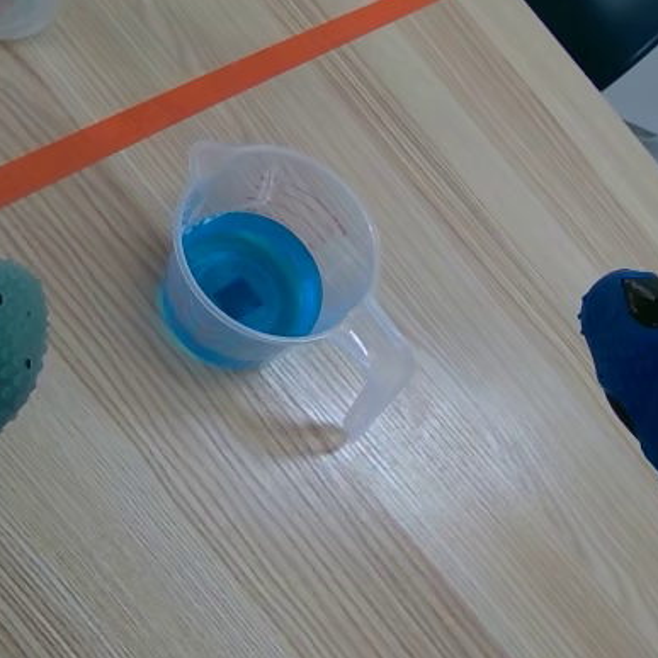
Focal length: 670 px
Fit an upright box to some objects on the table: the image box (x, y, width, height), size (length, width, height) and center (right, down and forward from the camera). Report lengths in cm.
clear plastic measuring cup: [160, 143, 253, 296], [17.8, 10.2, 8.5], [-2.5, -2.2, 33.2] cm

